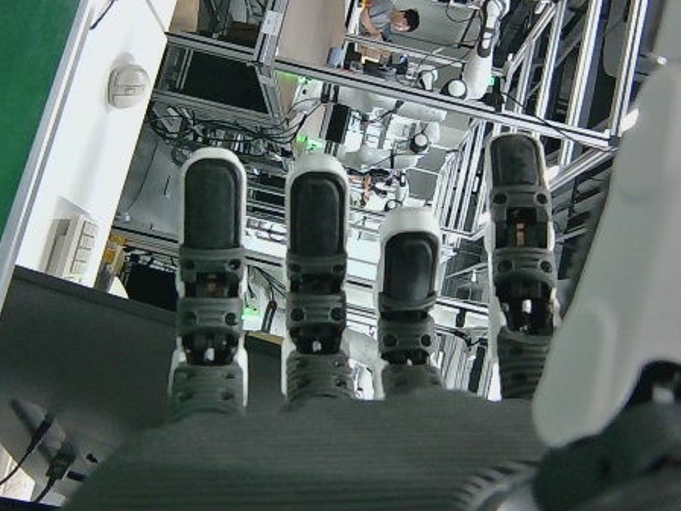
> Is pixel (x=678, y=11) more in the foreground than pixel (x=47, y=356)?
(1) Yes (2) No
(1)
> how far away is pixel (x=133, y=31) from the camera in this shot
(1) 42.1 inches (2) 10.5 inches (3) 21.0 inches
(1)
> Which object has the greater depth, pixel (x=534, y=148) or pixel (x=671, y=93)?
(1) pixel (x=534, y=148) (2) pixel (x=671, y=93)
(1)
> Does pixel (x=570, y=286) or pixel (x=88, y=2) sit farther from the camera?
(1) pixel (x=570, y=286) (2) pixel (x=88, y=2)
(2)
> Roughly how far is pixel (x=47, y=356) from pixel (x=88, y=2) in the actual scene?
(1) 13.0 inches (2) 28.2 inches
(1)
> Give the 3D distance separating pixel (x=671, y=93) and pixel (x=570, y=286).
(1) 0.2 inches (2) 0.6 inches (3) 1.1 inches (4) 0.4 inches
(3)
